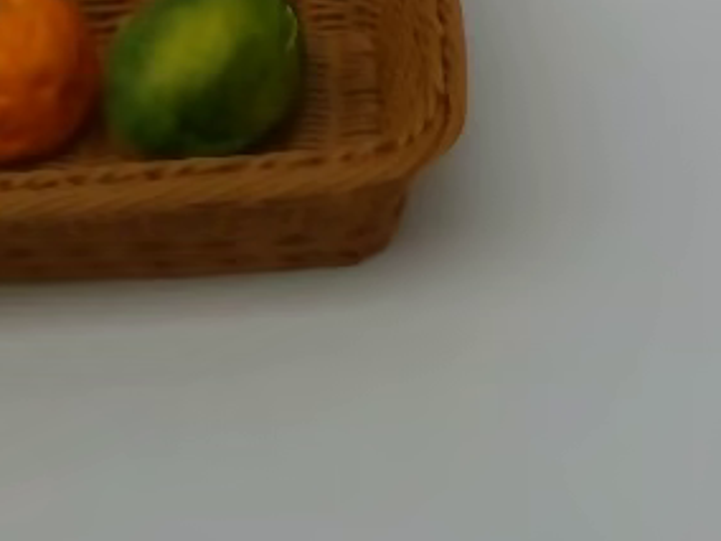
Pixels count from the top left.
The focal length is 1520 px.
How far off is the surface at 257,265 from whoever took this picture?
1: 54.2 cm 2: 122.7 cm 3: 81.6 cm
1: 54.2 cm
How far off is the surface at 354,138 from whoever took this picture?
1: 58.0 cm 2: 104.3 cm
1: 58.0 cm
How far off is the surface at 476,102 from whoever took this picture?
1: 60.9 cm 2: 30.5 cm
1: 60.9 cm
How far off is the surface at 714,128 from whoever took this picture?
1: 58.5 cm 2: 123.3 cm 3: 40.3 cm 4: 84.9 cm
1: 58.5 cm
